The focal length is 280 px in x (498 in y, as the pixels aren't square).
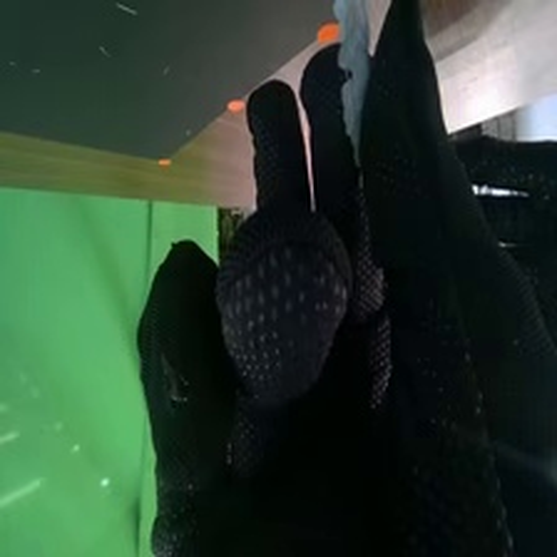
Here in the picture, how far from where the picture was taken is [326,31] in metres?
0.175

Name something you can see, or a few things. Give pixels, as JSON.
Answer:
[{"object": "pale petal", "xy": [354, 55]}]
